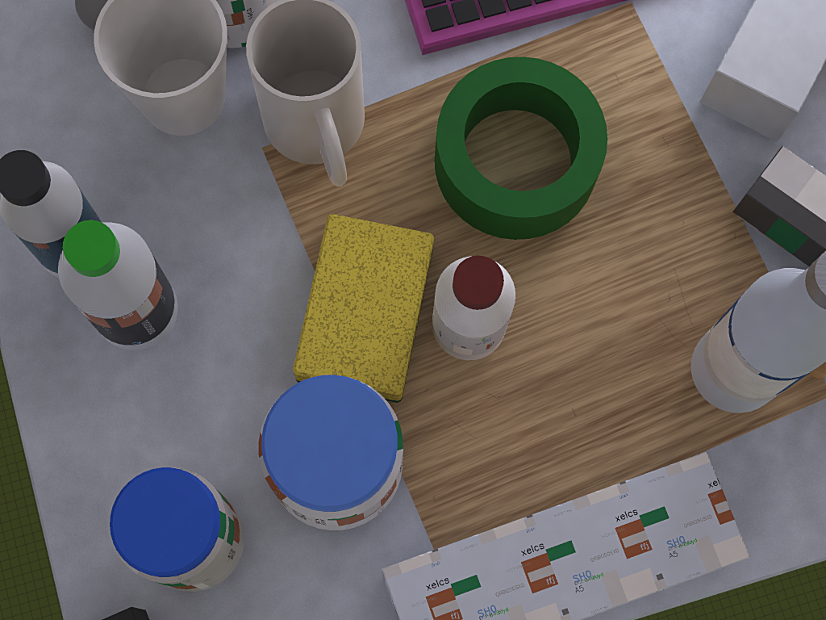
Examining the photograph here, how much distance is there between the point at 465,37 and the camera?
38.24 inches

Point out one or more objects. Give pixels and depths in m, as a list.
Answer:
- bottle (117,284): 0.813 m
- box (578,553): 0.829 m

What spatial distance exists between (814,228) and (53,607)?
116.0 centimetres

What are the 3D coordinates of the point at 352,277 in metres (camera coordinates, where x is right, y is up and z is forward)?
(-0.039, 0.021, 0.908)

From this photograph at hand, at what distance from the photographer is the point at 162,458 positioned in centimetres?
90.8

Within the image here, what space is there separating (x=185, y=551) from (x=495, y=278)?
238mm

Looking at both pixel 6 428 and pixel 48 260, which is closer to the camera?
pixel 48 260

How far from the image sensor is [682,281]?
94.2 cm

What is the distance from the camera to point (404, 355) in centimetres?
89.5

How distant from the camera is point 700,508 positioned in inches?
32.94

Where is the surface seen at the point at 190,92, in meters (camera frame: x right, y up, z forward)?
(-0.139, 0.136, 0.873)

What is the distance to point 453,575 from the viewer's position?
2.707 ft

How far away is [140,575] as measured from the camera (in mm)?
786

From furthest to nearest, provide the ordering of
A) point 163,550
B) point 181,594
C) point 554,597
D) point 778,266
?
point 778,266 → point 181,594 → point 554,597 → point 163,550

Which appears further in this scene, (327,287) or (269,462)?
(327,287)

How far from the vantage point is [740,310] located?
2.617ft

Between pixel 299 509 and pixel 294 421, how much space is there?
0.174 feet

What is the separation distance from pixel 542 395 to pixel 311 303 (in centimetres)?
16.4
